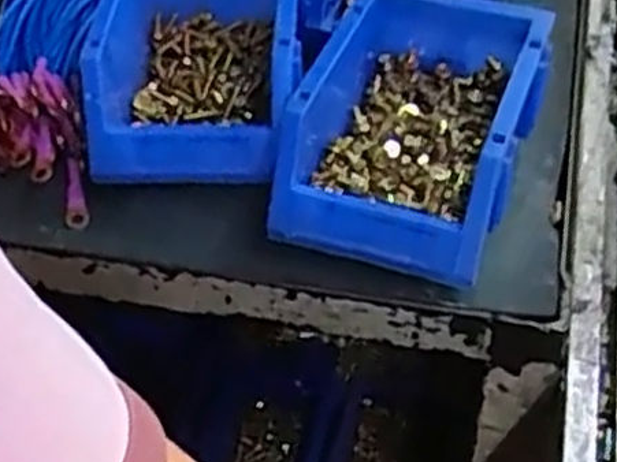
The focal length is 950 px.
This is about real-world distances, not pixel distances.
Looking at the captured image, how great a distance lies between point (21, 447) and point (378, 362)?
2.013 ft

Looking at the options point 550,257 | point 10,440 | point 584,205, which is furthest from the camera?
point 584,205

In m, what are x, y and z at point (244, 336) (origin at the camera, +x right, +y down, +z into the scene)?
(-0.056, 0.094, 0.843)

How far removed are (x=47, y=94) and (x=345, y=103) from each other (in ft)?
0.523

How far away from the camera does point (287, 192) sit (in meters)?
0.468

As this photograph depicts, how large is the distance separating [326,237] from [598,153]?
19.3 centimetres

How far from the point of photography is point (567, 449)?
1.398 feet

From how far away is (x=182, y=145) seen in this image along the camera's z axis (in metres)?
0.496

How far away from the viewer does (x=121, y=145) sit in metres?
0.499

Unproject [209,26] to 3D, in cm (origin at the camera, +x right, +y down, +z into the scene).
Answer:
(-6.0, -12.5, 58.6)

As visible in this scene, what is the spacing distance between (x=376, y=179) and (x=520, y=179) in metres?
0.082

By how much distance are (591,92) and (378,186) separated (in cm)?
20.1

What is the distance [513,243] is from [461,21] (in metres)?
0.126

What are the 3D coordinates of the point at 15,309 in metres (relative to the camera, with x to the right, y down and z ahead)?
(-0.071, 0.019, 0.236)

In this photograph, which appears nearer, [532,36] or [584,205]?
[532,36]

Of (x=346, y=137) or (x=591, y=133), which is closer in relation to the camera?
(x=346, y=137)

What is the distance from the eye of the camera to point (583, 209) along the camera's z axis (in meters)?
0.529

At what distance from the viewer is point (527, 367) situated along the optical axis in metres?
0.469

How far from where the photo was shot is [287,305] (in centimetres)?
48.2

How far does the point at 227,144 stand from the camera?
0.497m

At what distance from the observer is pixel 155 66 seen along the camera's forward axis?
57.1 cm

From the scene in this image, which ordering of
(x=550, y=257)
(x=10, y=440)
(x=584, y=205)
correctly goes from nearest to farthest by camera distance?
1. (x=10, y=440)
2. (x=550, y=257)
3. (x=584, y=205)
